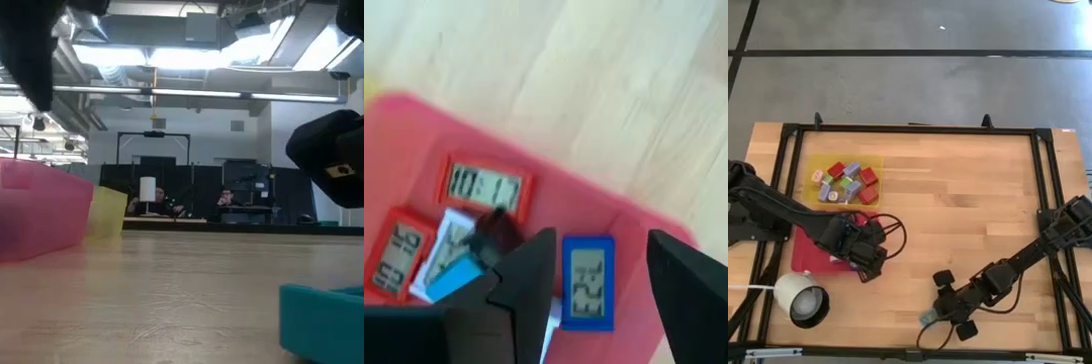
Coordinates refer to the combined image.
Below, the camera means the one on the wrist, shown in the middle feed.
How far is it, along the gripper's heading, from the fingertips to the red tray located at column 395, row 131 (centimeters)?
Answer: 9.0 cm
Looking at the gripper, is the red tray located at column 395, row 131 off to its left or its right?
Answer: Left
